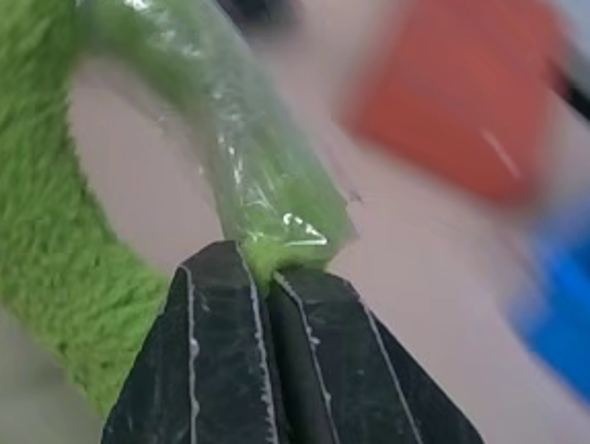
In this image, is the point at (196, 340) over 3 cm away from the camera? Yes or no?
Yes.

